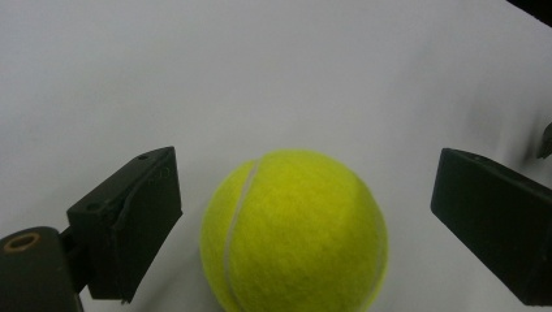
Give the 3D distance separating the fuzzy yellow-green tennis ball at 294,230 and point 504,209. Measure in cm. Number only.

5.6

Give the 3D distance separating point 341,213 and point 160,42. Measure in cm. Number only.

15.8

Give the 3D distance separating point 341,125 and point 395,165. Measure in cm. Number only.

4.2

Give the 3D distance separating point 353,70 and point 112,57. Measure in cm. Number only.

15.7

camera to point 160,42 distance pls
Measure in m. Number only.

0.175

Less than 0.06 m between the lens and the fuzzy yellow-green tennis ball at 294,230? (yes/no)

no

